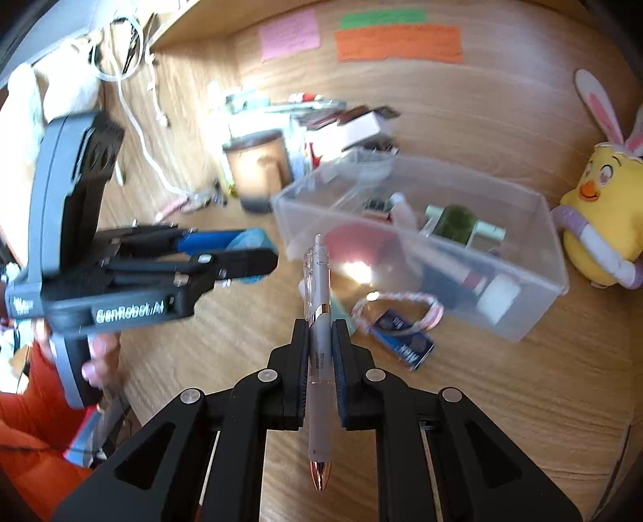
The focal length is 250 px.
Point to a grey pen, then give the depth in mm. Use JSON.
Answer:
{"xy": [320, 281], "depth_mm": 147}

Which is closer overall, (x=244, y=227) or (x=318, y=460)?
(x=318, y=460)

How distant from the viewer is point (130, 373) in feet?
0.595

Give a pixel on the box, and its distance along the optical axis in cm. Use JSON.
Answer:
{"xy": [502, 309], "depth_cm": 14.6}

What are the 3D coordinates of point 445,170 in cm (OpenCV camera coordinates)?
(15.2, -11.3, 24.7)

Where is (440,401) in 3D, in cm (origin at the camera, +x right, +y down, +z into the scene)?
(4.0, 4.3, 6.3)

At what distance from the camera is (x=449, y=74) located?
0.238 m

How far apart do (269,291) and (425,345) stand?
15.4 cm

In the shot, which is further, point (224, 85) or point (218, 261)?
point (224, 85)

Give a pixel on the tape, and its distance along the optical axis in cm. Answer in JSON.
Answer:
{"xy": [249, 239], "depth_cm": 17.4}

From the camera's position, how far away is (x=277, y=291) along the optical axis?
243 mm

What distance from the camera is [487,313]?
0.523ft

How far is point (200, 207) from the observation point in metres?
0.428

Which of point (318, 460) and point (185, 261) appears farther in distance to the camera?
point (185, 261)

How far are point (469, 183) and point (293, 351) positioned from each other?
0.887 feet

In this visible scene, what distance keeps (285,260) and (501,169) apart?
13.78 inches

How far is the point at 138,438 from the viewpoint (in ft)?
0.141

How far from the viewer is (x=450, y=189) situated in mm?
260

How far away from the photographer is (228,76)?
0.410 m

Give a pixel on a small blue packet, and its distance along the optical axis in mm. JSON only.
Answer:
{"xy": [406, 341], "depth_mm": 170}

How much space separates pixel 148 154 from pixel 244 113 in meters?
0.202
